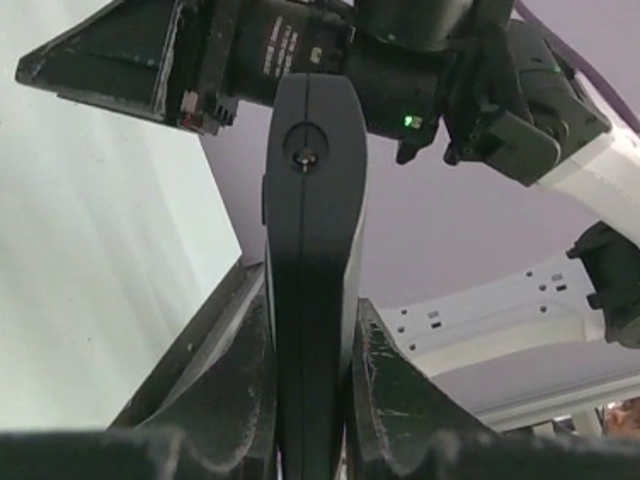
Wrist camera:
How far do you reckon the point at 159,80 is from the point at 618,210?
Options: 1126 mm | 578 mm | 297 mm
297 mm
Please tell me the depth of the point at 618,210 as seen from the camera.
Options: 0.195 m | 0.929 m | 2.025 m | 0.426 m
0.426 m
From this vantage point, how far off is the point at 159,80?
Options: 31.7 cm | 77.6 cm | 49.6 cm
31.7 cm
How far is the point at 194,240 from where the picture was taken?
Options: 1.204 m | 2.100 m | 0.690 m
0.690 m
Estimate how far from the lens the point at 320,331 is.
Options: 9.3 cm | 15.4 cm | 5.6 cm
9.3 cm
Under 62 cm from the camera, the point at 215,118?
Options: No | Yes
Yes
